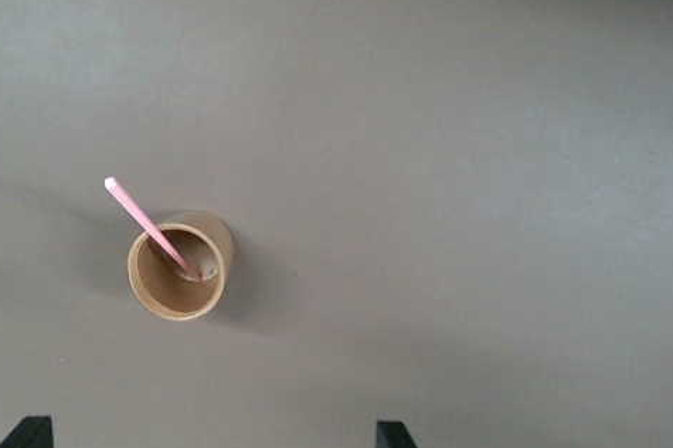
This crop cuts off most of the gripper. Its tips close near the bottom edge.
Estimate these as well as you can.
The off-center distance of the pink chopstick located at 146,221 from the gripper centerline is 0.071 m to the left.
The remaining forward travel before the fingers are even with the pink chopstick located at 146,221 is 0.265 m.
Going by the hand-eye camera, the hand must shift toward the pink chopstick located at 146,221 up.
